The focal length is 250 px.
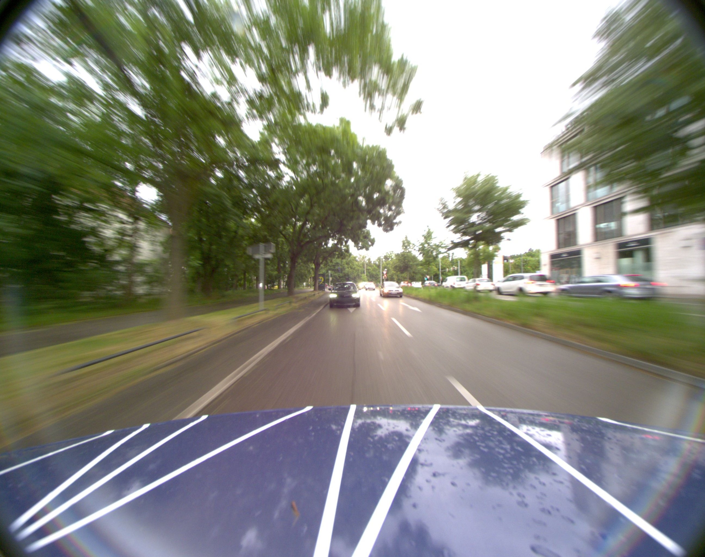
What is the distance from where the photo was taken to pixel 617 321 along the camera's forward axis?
557cm

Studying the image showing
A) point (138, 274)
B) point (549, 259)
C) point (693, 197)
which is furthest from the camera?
point (549, 259)

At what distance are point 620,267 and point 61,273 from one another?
115 feet

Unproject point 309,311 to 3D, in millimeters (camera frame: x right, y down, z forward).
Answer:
(-2257, 1557, 12734)

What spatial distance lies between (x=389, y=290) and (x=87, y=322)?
19152 millimetres

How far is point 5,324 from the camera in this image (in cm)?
683

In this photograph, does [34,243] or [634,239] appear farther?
[634,239]

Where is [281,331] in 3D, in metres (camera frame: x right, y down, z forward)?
(-2.30, 1.60, 7.82)

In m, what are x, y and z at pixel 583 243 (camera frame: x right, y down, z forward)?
(22.14, -3.60, 23.84)

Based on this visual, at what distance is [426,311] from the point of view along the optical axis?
12386 mm

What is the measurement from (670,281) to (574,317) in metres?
18.8

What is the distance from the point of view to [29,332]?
6815 mm

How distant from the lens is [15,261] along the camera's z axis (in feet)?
22.5

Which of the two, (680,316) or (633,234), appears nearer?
(680,316)

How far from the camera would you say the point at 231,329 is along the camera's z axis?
709 centimetres

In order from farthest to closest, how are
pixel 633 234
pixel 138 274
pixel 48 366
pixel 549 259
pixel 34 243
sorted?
1. pixel 549 259
2. pixel 633 234
3. pixel 138 274
4. pixel 34 243
5. pixel 48 366

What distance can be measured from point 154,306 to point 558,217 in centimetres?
3614

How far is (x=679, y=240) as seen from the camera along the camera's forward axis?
16718mm

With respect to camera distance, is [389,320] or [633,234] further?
[633,234]

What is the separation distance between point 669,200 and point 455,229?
9169mm

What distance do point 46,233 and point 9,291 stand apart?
8.22 ft

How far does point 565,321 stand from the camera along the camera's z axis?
6907 millimetres

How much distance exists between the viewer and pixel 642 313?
5850 mm
